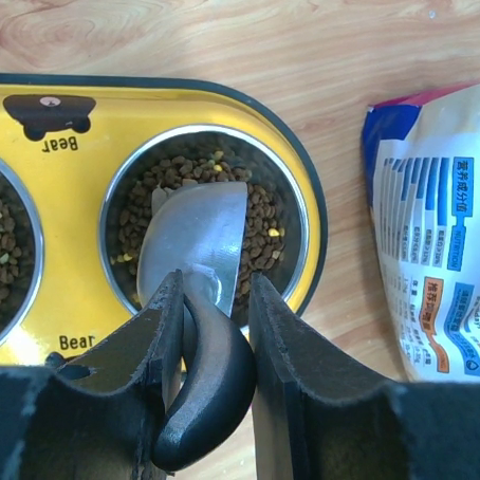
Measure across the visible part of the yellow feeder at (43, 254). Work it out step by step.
Real size ≈ 17.7 cm
Endpoints: (32, 75), (50, 353)
Apparent size = √((50 - 32)² + (353 - 75)²) = 279 px
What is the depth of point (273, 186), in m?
0.320
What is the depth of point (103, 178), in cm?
27.1
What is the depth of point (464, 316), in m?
0.263
